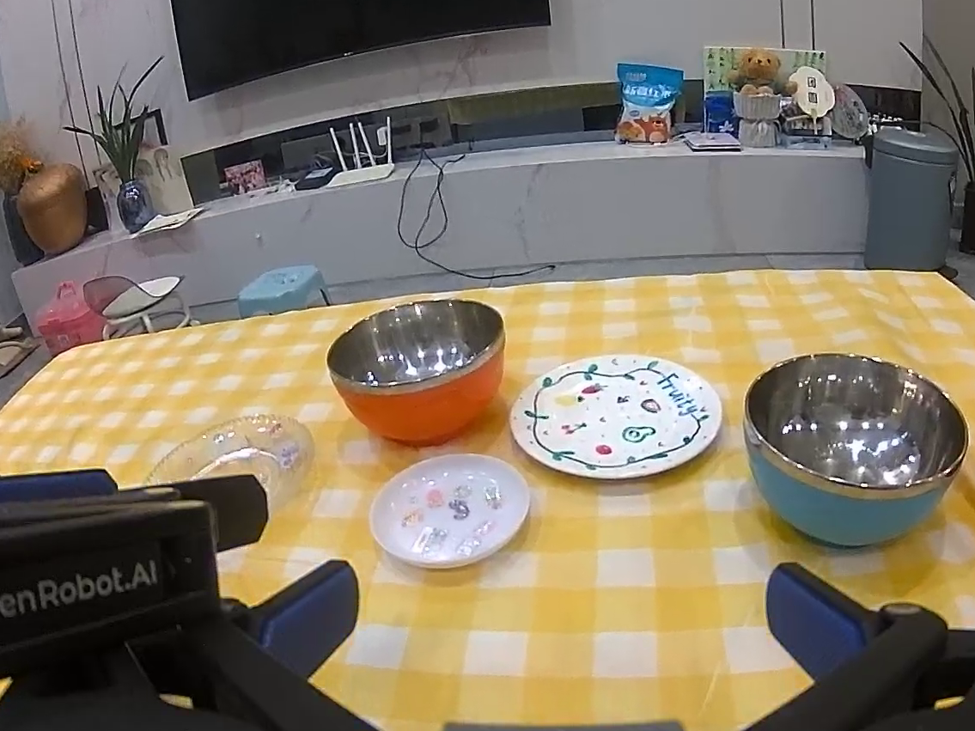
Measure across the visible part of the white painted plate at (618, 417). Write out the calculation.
Actual size ≈ 14.5 cm
Edge pixels: (509, 417), (722, 417)
Size in the image = 722 − 509 = 213 px
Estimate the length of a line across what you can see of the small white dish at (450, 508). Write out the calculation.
Actual size ≈ 9.7 cm
Edge pixels: (369, 511), (530, 511)
Size in the image = 530 − 369 = 161 px
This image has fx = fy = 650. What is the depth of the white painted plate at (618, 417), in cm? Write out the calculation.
Distance from the camera = focal length × actual size / size in the image = 650 × 14.5 / 213 = 44.2 cm
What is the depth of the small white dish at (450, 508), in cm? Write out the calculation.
Distance from the camera = focal length × actual size / size in the image = 650 × 9.7 / 161 = 39.2 cm
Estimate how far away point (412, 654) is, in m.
0.300
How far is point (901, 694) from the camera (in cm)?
7.3
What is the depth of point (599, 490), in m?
0.392
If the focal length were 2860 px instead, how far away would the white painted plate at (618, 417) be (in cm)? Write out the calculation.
Distance from the camera = focal length × actual size / size in the image = 2860 × 14.5 / 213 = 194.7 cm
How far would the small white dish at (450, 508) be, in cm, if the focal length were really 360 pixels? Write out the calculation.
Distance from the camera = focal length × actual size / size in the image = 360 × 9.7 / 161 = 21.7 cm
